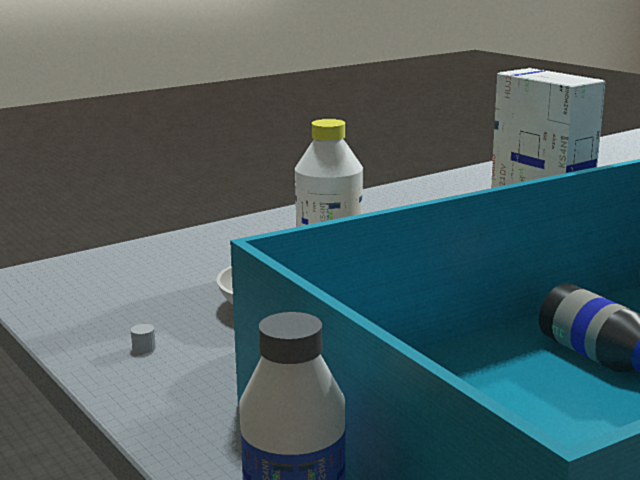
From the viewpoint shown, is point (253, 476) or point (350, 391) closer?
point (253, 476)

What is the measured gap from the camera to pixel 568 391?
0.637m

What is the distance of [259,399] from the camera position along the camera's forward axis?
1.408 feet

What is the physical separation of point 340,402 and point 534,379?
259 millimetres

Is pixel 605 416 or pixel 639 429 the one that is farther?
pixel 605 416

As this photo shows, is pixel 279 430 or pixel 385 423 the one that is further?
pixel 385 423

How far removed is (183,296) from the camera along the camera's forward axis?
81.1cm

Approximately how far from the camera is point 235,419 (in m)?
0.612

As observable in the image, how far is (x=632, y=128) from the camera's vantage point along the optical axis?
4263 mm

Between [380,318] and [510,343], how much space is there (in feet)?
0.373

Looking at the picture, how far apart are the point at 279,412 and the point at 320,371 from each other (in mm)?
28

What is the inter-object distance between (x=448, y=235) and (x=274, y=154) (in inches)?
126.93

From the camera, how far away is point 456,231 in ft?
2.240

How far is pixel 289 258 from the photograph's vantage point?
2.007 ft

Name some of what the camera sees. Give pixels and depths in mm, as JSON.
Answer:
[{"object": "cap", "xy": [143, 338], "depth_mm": 702}]

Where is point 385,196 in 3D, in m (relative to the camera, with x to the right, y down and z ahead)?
(0.079, -0.052, 1.093)

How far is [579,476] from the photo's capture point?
1.165 ft

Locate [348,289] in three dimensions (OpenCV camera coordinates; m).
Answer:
(0.020, 0.035, 0.645)
